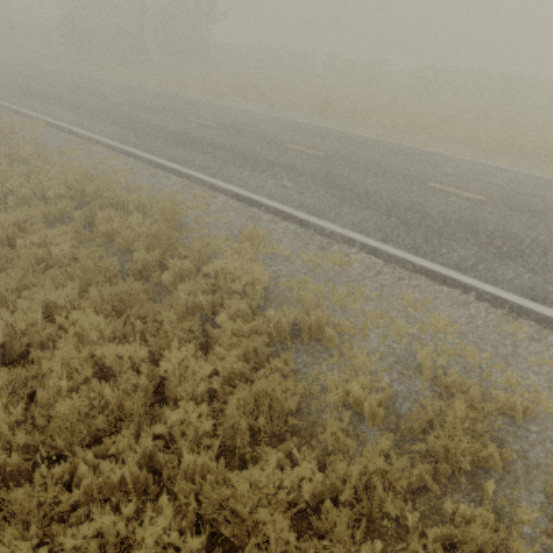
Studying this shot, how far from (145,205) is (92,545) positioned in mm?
7575

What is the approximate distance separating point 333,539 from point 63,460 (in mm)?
2790

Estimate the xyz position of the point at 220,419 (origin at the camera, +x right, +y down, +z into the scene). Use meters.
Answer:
(-0.51, 1.33, 5.38)

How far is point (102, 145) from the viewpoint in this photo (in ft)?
51.8

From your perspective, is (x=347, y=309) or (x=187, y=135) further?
(x=187, y=135)

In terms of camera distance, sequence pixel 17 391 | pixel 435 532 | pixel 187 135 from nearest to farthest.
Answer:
pixel 435 532
pixel 17 391
pixel 187 135

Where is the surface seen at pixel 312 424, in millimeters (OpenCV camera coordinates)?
(418, 1535, 5887)

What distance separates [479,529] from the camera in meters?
4.14

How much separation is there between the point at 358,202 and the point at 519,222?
10.9ft

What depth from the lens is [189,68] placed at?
3431cm

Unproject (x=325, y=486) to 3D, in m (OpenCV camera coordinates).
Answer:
(0.48, 1.87, 5.06)

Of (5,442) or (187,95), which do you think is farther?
(187,95)

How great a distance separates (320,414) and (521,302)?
369 cm

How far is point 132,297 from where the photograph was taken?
7675mm

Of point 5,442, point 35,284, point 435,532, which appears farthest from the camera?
point 35,284

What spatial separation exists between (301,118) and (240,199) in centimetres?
1041

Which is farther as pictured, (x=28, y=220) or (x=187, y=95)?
(x=187, y=95)

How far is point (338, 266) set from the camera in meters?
8.90

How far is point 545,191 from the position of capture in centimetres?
1206

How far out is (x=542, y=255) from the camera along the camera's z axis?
8.83 metres

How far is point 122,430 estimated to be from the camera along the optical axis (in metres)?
5.46
